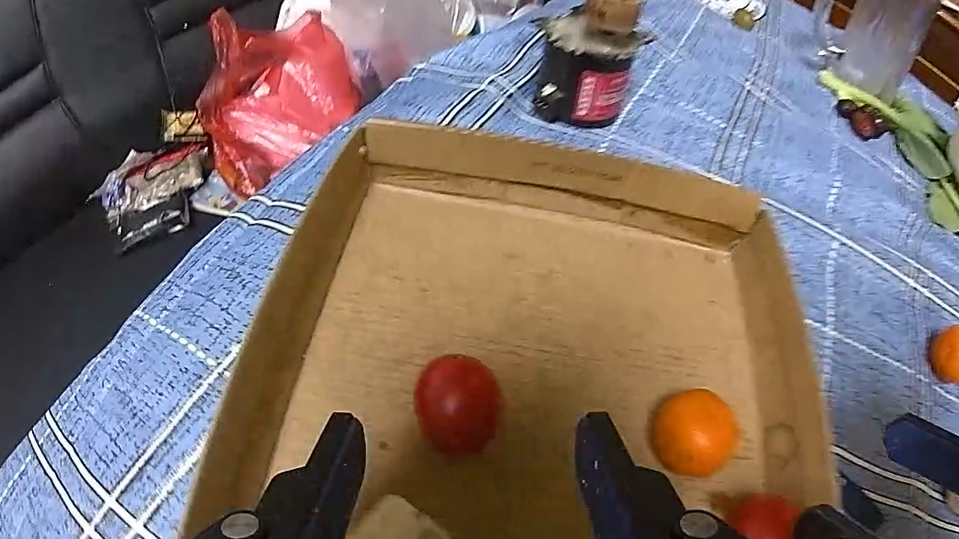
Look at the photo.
Not the length, the width: how wide is the smooth red tomato at pixel 459,394? (in inches) Tell me briefly.
roughly 1.1 inches
Kindly provide the distance between the cardboard tray at pixel 604,283 and the smooth red tomato at pixel 459,394. (in inches) Tell me briefly.
About 4.1 inches.
Estimate depth: the smooth red tomato at pixel 459,394. (in inches) Tell me briefly.
6.2 inches from the camera.
